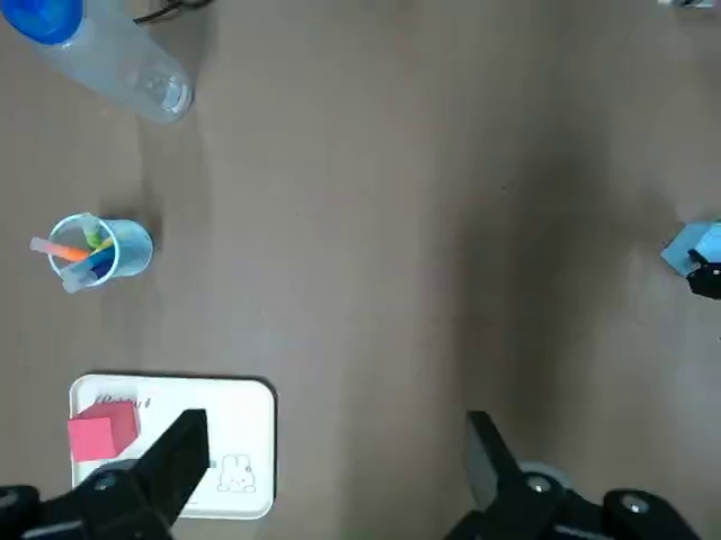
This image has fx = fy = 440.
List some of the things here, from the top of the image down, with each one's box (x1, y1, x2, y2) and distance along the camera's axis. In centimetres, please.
1. clear plastic bottle: [0, 0, 193, 123], 40.4 cm
2. light blue cup: [48, 214, 153, 292], 58.1 cm
3. white rectangular tray: [70, 374, 276, 520], 67.4 cm
4. pink block: [68, 402, 137, 462], 59.6 cm

